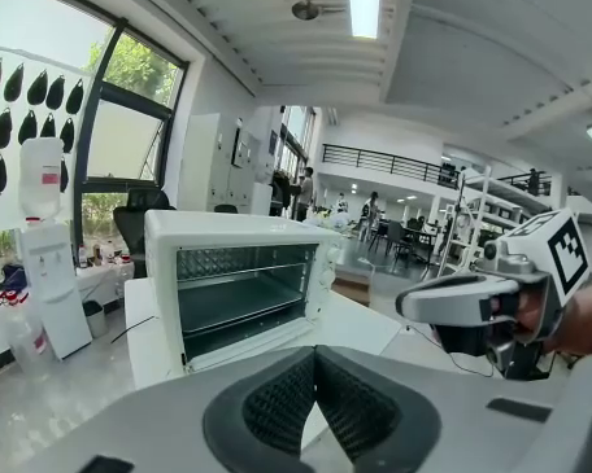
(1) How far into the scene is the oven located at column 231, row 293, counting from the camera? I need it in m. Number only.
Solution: 0.491
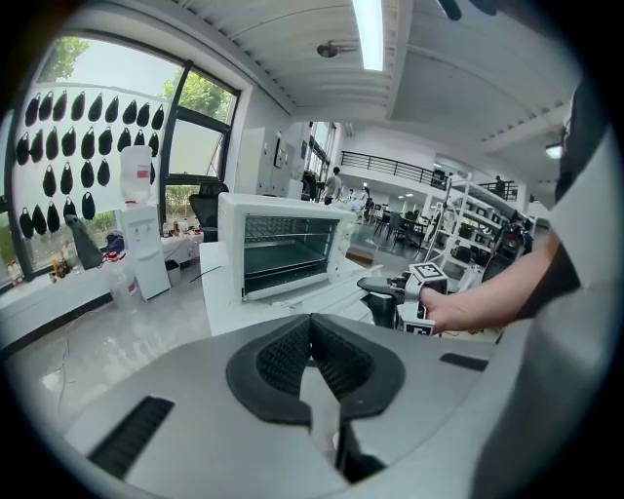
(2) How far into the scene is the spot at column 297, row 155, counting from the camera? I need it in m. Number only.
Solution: 3.334
